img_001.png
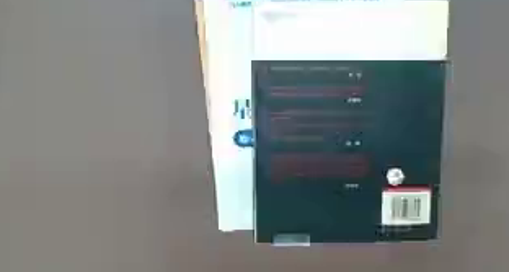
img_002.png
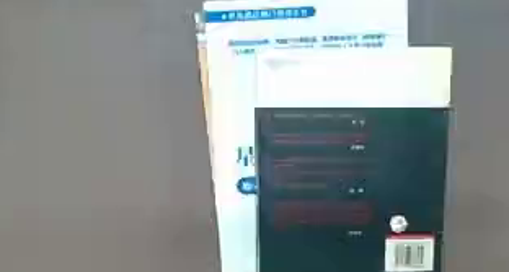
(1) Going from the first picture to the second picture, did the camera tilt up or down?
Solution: up
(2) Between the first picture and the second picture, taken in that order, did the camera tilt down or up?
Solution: up
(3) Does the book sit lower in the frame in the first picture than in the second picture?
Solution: no
